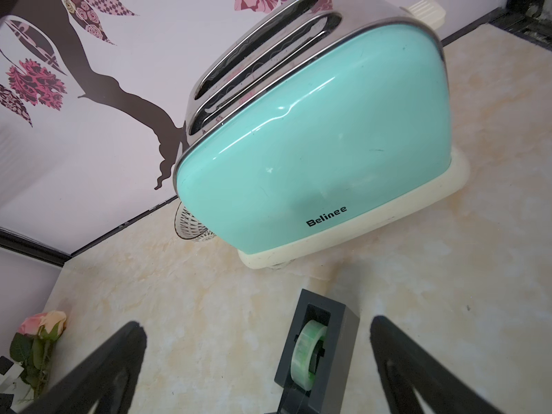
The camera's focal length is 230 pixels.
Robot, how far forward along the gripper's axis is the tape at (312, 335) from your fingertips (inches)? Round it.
Looks like 3 in.
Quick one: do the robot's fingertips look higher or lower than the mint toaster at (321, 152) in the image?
In the image, the robot's fingertips appear lower than the mint toaster at (321, 152).
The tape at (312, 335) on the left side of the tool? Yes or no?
no
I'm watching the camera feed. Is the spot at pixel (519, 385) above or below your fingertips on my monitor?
In the picture, the spot at pixel (519, 385) is below the fingertips.
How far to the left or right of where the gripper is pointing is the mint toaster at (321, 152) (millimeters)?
From here, 53 mm right.
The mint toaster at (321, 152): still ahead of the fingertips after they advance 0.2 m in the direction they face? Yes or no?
no
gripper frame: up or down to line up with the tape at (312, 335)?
Shift down.
